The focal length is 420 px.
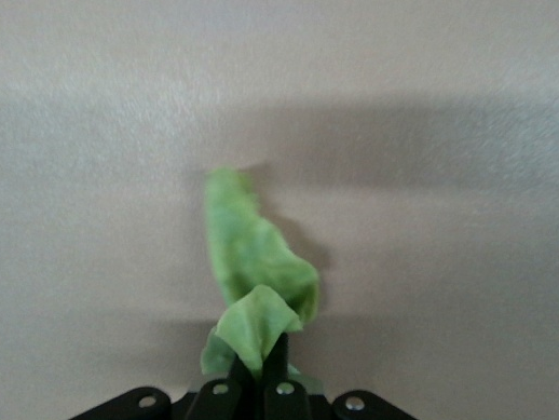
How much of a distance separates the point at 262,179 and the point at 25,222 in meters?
0.091

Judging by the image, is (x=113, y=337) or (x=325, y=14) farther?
(x=113, y=337)

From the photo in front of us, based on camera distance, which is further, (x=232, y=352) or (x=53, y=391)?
(x=53, y=391)

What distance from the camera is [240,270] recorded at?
14.3 centimetres

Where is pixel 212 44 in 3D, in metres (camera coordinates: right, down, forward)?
(-0.023, -0.056, 0.143)

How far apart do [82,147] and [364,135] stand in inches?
3.96

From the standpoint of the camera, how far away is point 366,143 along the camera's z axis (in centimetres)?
14.6

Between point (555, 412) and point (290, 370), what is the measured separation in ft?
0.359

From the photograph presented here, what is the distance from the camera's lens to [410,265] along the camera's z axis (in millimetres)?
153

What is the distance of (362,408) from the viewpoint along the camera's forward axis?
4.21 inches

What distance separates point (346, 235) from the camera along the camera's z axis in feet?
0.500

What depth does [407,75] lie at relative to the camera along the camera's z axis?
0.464 ft

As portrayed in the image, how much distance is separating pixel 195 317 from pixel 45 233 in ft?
0.212

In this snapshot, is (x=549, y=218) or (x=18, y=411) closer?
(x=549, y=218)

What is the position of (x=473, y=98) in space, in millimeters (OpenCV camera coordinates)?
(67, -38, 142)

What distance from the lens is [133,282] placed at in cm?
16.0

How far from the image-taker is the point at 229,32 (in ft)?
0.466

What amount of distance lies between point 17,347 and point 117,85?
11.1 centimetres

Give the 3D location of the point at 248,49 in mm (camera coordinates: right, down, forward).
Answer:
(-10, -55, 143)

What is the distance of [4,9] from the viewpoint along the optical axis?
0.474 feet

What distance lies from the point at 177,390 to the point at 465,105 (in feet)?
0.501
